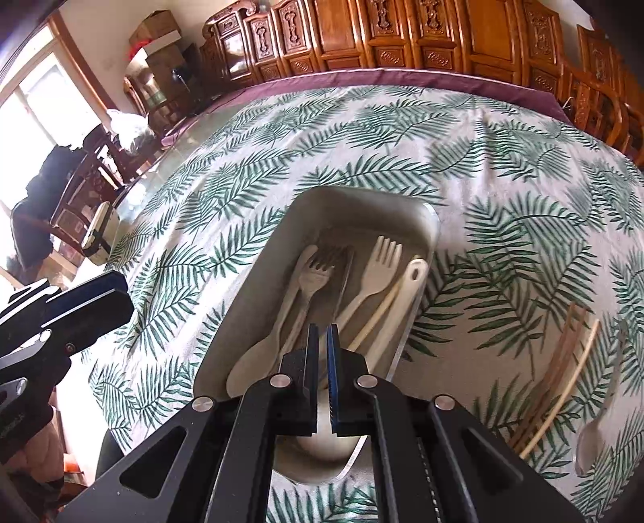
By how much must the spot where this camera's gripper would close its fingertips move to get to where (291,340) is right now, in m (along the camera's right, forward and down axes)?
(-0.025, 0.070, 0.021)

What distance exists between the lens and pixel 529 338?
14.2cm

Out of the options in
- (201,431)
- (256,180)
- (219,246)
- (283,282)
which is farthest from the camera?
(256,180)

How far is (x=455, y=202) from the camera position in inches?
8.84

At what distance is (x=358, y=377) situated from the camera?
0.272 ft

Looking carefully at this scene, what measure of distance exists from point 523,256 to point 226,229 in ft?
1.109

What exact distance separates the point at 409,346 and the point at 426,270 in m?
0.060

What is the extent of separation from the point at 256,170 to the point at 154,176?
0.427m

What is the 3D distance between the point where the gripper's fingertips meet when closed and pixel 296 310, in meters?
0.087

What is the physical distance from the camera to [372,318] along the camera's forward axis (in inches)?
7.40

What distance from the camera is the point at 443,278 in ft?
0.630

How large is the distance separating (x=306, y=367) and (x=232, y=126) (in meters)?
0.622

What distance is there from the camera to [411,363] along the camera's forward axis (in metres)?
0.167

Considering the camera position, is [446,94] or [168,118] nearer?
[446,94]

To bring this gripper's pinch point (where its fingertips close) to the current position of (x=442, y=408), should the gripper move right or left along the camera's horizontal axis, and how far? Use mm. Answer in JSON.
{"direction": "right", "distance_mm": 38}

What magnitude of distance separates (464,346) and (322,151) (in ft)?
1.003

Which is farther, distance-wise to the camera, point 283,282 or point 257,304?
point 283,282

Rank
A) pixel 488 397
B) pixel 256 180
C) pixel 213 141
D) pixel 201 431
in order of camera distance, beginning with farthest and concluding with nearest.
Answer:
pixel 213 141 > pixel 256 180 > pixel 488 397 > pixel 201 431

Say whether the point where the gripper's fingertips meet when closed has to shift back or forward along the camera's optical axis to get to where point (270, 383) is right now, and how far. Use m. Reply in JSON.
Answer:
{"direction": "back", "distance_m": 0.052}

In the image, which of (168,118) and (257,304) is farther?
(168,118)

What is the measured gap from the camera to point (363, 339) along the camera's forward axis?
18.4 cm

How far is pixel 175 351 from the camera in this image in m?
0.230

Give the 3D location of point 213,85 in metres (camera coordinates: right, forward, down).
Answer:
(-0.768, 1.283, -1.333)

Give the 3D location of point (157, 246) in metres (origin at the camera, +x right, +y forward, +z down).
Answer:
(-0.266, 0.341, -0.041)

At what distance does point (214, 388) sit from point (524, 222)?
1.069 ft

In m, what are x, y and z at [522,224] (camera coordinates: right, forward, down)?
(0.207, 0.188, -0.049)

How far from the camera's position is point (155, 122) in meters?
1.105
